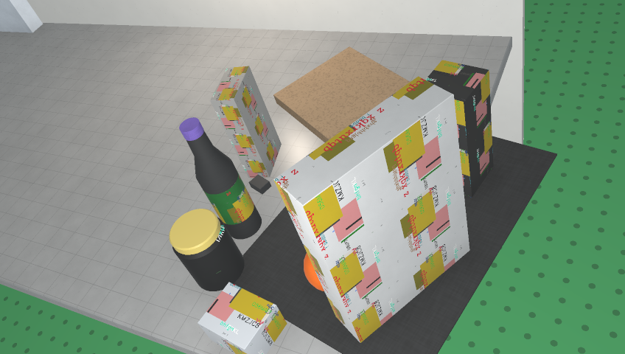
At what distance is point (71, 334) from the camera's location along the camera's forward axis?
66.66 inches

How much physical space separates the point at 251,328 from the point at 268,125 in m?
0.395

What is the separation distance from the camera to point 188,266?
0.821m

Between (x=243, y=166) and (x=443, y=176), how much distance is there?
439 mm

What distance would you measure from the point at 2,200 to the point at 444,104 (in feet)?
3.232

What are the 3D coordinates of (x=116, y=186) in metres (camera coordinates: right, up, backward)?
(-0.386, -0.020, -1.109)

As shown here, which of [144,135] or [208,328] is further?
[144,135]

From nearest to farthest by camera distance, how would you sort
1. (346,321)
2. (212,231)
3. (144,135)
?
1. (346,321)
2. (212,231)
3. (144,135)

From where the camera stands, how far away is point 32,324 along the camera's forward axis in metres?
1.760

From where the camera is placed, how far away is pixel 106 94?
136.1cm

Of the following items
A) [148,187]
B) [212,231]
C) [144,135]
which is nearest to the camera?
[212,231]

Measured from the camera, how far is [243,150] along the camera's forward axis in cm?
97.4

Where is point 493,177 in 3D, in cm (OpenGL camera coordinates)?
(28.3, -0.1, -87.9)

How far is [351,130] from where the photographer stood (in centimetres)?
60.1

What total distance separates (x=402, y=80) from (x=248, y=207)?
39.4 cm

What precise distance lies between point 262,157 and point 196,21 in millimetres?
715

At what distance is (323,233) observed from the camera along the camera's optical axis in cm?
58.6

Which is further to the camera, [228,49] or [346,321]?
[228,49]

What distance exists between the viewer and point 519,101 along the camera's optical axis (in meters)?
1.283

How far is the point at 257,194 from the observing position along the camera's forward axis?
99.3cm

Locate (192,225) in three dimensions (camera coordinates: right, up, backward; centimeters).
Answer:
(-17.4, -7.0, -81.8)

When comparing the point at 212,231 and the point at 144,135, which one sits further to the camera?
the point at 144,135

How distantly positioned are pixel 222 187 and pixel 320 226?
11.97 inches
